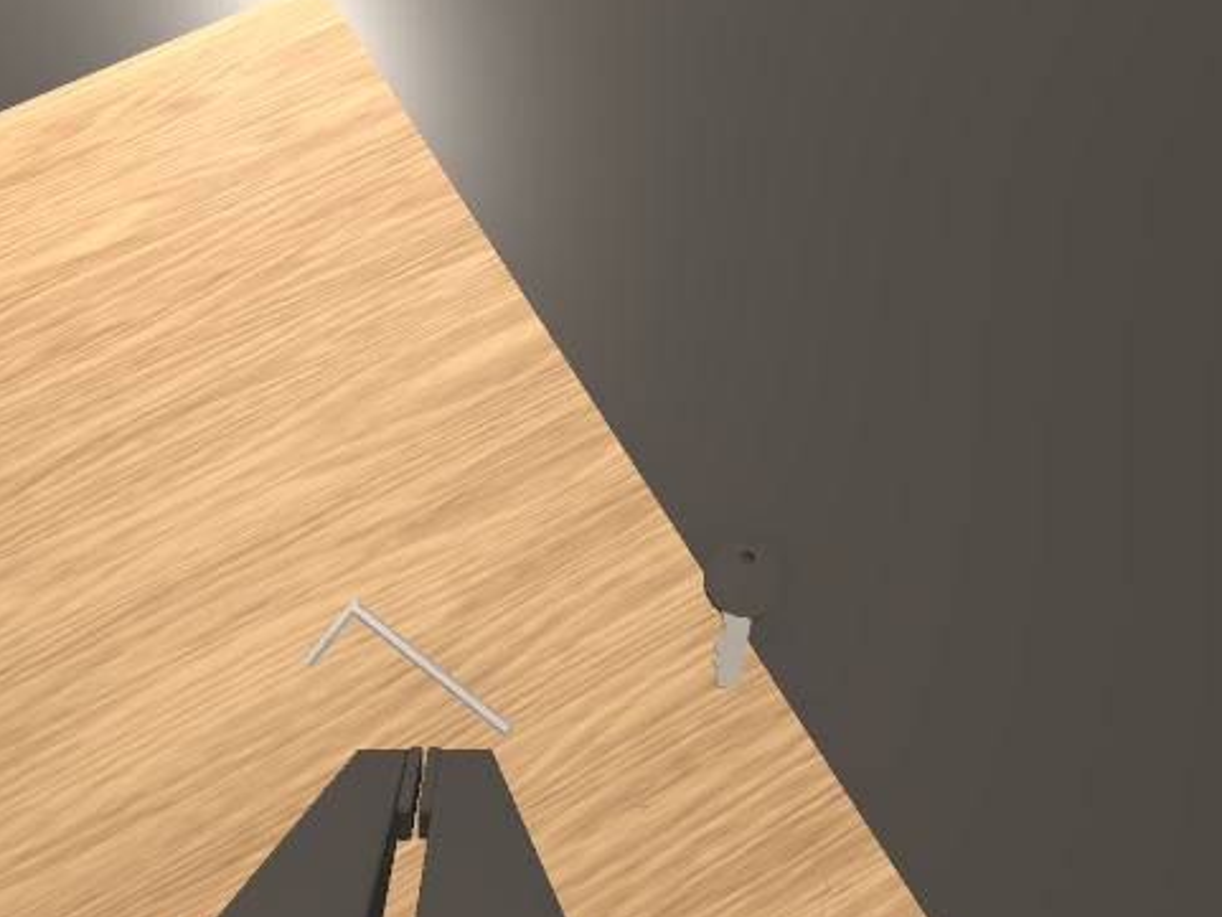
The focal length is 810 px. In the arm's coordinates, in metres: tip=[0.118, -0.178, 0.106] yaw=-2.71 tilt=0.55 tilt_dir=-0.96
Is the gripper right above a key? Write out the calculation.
Key: at (740, 600)
Spot straight below the gripper: (493, 775)
Error right in the image ≈ 0.068 m
Error up in the image ≈ 0.046 m
Image right, in the arm's axes = (cos(yaw), sin(yaw)) = (cos(-2.71), sin(-2.71)) = (-0.908, -0.418)
Image up, in the arm's axes = (-sin(yaw), cos(yaw)) = (0.418, -0.908)
Move = error right × image right + error up × image up = 0.068 × (-0.908, -0.418) + 0.046 × (0.418, -0.908) = (-0.043, -0.070) m
New position = tip + move = (0.118, -0.178) + (-0.043, -0.070) = (0.075, -0.248) m
Distance to move = √((-0.043)² + (-0.070)²) = 0.082 m
Lined up (within 0.02 m)? 0.082 ≥ 0.02, so no
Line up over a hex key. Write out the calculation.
Hex key: at (412, 656)
Spot straight below the gripper: (493, 775)
Error right in the image ≈ -0.023 m
Error up in the image ≈ 0.031 m
Image right, in the arm's axes = (cos(yaw), sin(yaw)) = (cos(-2.71), sin(-2.71)) = (-0.908, -0.418)
Image up, in the arm's axes = (-sin(yaw), cos(yaw)) = (0.418, -0.908)
Move = error right × image right + error up × image up = -0.023 × (-0.908, -0.418) + 0.031 × (0.418, -0.908) = (0.034, -0.019) m
New position = tip + move = (0.118, -0.178) + (0.034, -0.019) = (0.152, -0.197) m
Distance to move = √(0.034² + (-0.019)²) = 0.039 m
Lined up before the move (within 0.02 m)? 0.039 ≥ 0.02, so no
